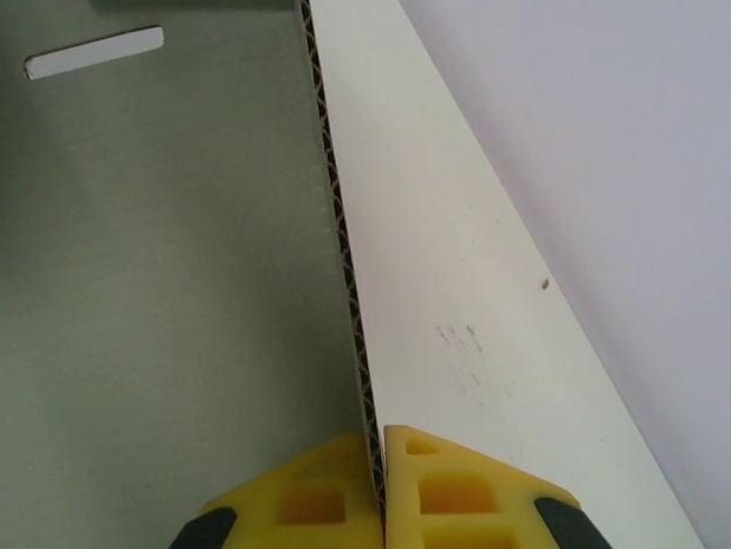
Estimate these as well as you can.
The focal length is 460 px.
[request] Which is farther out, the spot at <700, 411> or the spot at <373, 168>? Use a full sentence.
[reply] Of the spot at <700, 411> and the spot at <373, 168>, the one farther from the camera is the spot at <700, 411>.
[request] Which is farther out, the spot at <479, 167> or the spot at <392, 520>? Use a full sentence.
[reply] Of the spot at <479, 167> and the spot at <392, 520>, the one farther from the camera is the spot at <479, 167>.
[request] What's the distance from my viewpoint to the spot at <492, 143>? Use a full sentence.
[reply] From the viewpoint of this photo, the spot at <492, 143> is 415 millimeters away.
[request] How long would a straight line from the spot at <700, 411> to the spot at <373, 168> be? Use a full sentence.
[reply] A straight line from the spot at <700, 411> to the spot at <373, 168> would be 377 millimeters long.
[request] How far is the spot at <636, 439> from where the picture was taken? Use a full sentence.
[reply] The image puts the spot at <636, 439> at a depth of 438 millimeters.
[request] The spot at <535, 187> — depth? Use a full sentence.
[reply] The spot at <535, 187> is at a depth of 411 millimeters.
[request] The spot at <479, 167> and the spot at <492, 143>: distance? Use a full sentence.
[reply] The straight-line distance between the spot at <479, 167> and the spot at <492, 143> is 39 millimeters.
